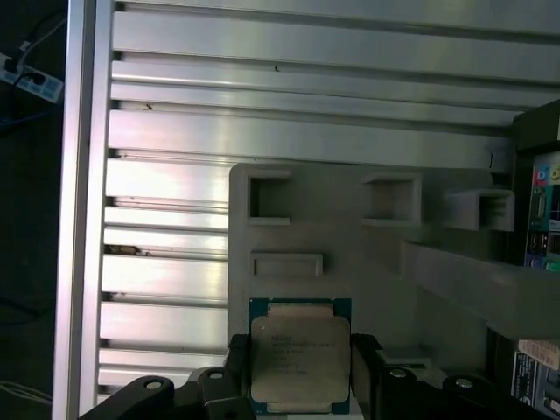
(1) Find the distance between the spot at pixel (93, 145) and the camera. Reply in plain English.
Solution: About 28.2 centimetres.
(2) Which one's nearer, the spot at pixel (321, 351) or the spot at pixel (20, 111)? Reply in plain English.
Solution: The spot at pixel (321, 351) sits closer.
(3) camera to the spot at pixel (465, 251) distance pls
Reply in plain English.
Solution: Roughly 28.7 centimetres from the viewpoint.
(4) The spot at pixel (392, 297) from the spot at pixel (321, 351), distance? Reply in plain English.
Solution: Just about 15.7 centimetres.
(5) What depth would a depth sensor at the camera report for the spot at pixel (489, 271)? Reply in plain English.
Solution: Depth: 16.3 centimetres.
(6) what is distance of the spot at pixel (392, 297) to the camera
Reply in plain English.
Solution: Roughly 28.5 centimetres.
